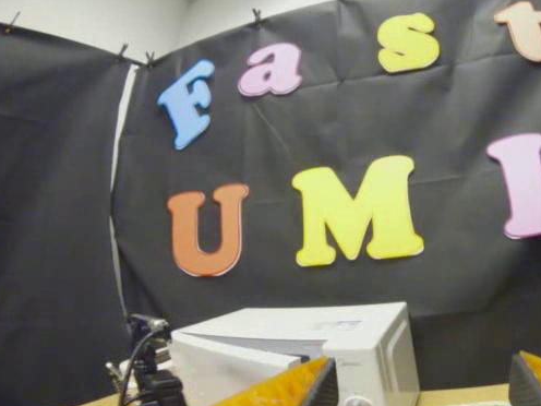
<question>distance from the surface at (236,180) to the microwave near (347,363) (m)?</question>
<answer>About 0.767 meters apart.</answer>
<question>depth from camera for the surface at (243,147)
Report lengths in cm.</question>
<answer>About 112.1 centimeters.</answer>
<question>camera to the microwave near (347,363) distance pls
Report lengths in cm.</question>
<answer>The camera is 45.1 centimeters from the microwave near (347,363).</answer>
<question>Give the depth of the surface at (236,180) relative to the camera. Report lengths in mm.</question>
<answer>Its depth is about 1106 millimeters.</answer>
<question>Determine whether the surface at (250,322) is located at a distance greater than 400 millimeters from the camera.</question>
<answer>yep</answer>
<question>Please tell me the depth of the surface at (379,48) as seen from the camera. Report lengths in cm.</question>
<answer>96.0 centimeters.</answer>
